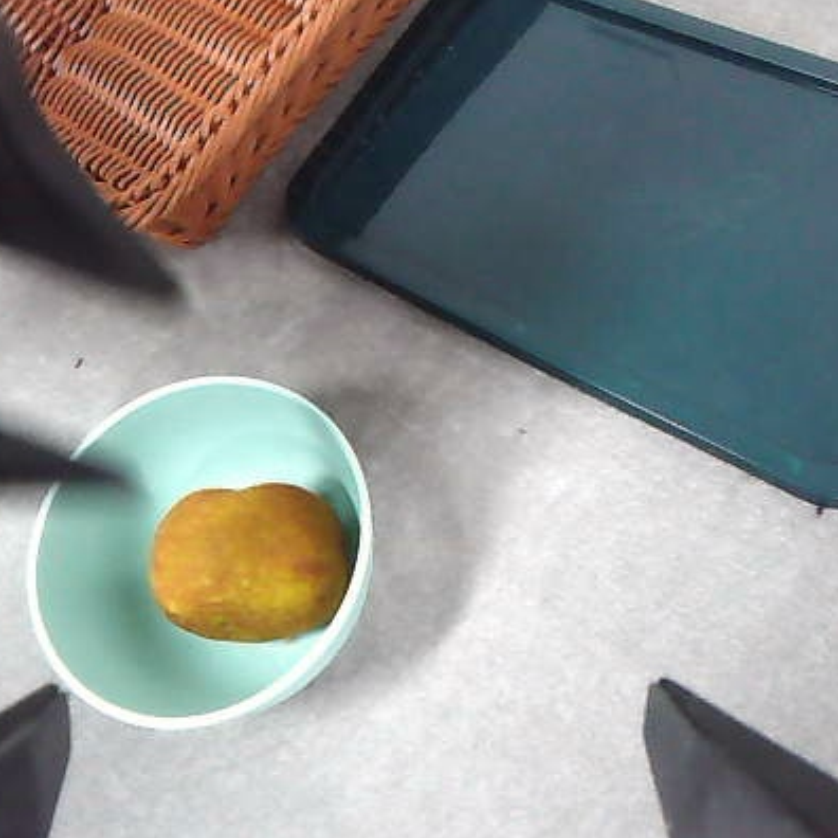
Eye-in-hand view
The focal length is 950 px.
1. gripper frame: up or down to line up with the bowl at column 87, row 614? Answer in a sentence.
Shift down.
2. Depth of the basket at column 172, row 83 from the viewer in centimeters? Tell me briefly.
45 cm from the camera.
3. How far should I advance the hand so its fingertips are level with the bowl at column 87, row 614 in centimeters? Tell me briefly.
18 cm or so.
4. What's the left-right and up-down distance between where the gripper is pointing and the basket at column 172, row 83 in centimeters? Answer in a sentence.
You'd go 9 cm left and 8 cm up.
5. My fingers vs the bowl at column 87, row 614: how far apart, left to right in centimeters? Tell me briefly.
Should be 9 cm left.
